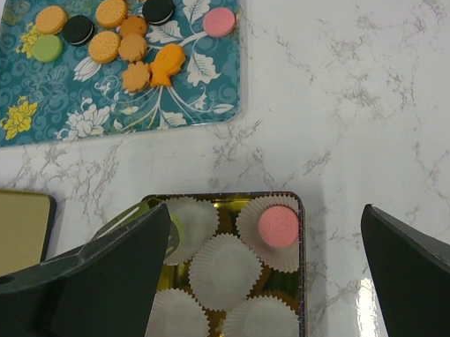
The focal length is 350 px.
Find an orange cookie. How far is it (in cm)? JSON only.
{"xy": [113, 8], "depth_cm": 49.1}
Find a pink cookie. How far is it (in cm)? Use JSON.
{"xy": [278, 224], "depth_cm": 36.8}
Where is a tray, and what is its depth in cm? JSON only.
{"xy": [70, 98], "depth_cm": 47.6}
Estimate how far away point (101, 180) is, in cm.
43.9
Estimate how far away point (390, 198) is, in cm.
37.1
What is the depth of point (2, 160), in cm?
47.5
